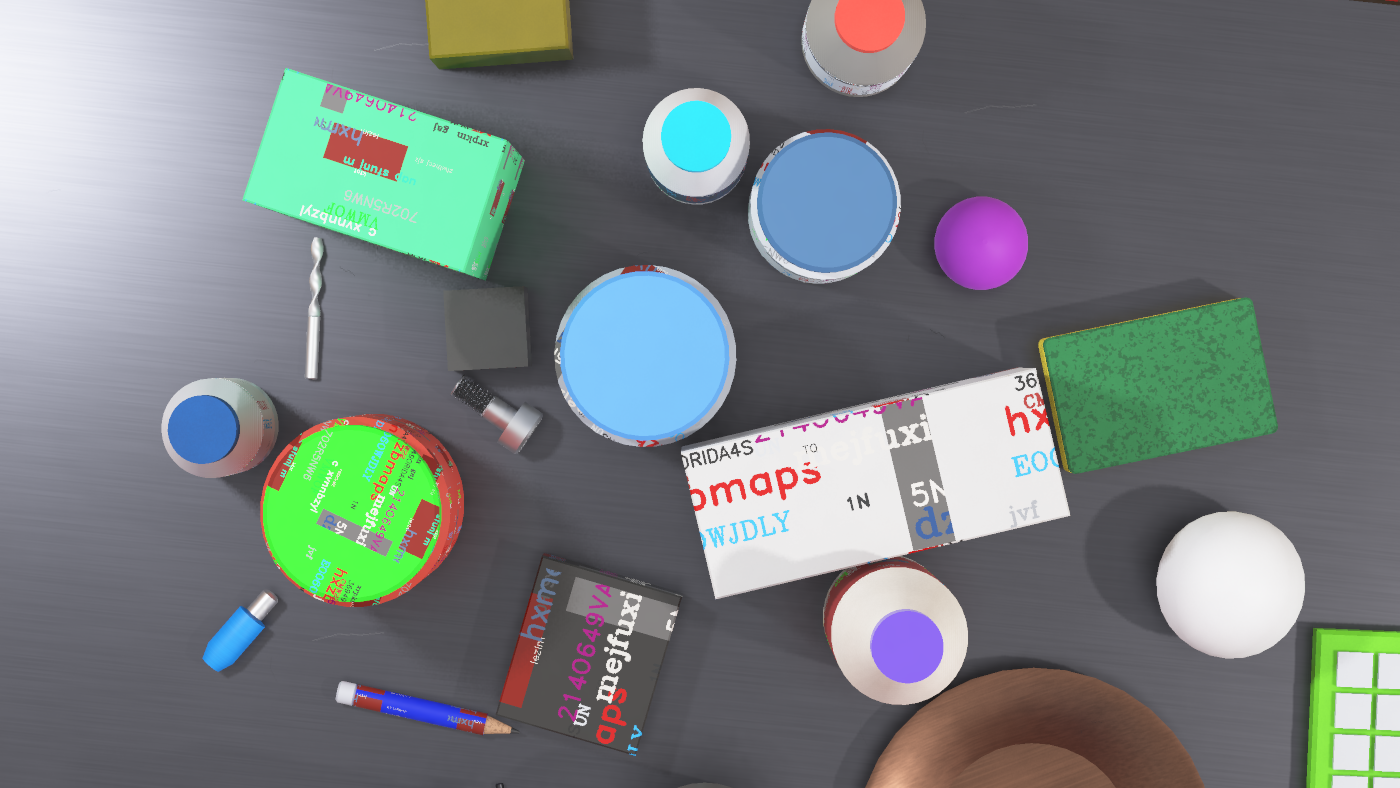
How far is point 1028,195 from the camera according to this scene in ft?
5.461

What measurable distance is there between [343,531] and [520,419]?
129 millimetres

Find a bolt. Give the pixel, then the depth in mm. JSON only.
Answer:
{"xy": [500, 414], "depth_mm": 1648}

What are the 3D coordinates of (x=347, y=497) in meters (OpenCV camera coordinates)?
(-0.152, 0.045, 1.546)

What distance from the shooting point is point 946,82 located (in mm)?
1664

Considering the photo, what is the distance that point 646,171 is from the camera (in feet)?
5.460

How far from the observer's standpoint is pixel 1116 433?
1.636m

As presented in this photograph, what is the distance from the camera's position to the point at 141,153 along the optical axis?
1664 mm

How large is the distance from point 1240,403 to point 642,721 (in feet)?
1.012

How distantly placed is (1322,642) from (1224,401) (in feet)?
0.399

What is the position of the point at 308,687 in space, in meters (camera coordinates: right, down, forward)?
(-0.182, 0.136, 1.667)

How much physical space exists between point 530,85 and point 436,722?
298 millimetres

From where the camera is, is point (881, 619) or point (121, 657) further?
point (121, 657)

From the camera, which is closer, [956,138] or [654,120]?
[654,120]

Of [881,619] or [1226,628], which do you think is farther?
[1226,628]

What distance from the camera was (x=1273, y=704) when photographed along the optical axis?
1.667 metres

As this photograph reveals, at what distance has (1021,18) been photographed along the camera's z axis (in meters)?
1.664

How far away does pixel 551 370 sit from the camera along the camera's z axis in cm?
166.5
